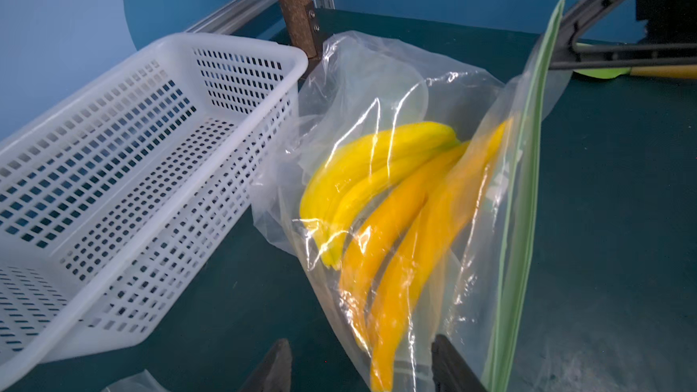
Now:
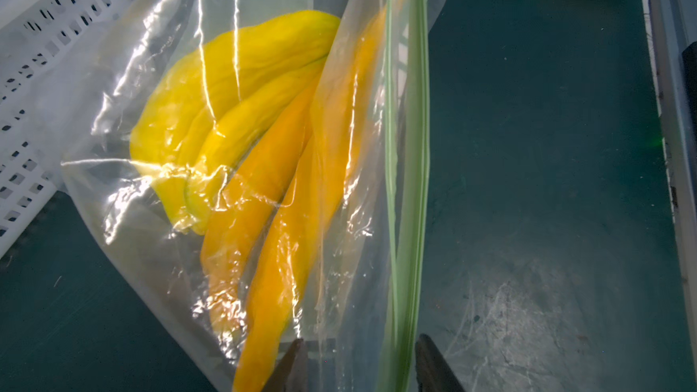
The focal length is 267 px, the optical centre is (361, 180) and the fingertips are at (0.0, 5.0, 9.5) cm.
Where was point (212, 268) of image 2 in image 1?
[350, 293]
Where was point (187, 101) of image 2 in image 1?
[336, 178]
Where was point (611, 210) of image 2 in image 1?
[694, 303]
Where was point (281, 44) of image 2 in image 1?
[406, 144]
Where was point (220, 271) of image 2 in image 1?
[355, 294]
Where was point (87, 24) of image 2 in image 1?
[279, 128]
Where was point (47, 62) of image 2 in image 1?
[259, 152]
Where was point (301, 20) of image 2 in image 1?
[423, 129]
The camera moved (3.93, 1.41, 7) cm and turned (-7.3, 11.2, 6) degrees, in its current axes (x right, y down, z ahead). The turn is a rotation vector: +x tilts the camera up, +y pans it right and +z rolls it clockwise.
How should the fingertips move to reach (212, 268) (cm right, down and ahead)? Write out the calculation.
Match in image 1: (350, 293)
Lens distortion: small
With the camera's turn undone = (350, 293) rotated by (7.3, -11.2, -6) degrees = (308, 260)
Shift in x = 308 - 212 = 96 px
Pixels from centre = 308 - 361 = -53 px
Depth = (focal length * move right - pixels from centre * move ahead) / shift = (267 * 3.93 - (-53) * 7) / 96 = (1049.31 - (-371)) / 96 = 1420.31 / 96 = 14.8 cm
Right of the camera: about -8.3 cm
Down from the camera: about 4.5 cm
Offset = (right, down, depth) - fingertips = (-8.3, 4.5, 14.8) - (0.0, 5.0, 9.5) = (-8.3, -0.5, 5.3) cm
Between the fingers? no
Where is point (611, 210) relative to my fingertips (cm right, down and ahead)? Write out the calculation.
Match in image 1: (694, 303)
Lens distortion: small
With the camera's turn undone = (694, 303) rotated by (7.3, -11.2, -6) degrees = (584, 221)
Shift in x = 584 - 611 = -27 px
Pixels from centre = 584 - 361 = 223 px
Depth = (focal length * move right - pixels from centre * move ahead) / shift = (267 * 3.93 - 223 * 7) / (-27) = (1049.31 - 1561) / (-27) = -511.69 / (-27) = 19.0 cm
Right of the camera: about 17.9 cm
Down from the camera: about 1.9 cm
Offset = (right, down, depth) - fingertips = (17.9, 1.9, 19.0) - (0.0, 5.0, 9.5) = (17.9, -3.1, 9.5) cm
Between the fingers? no
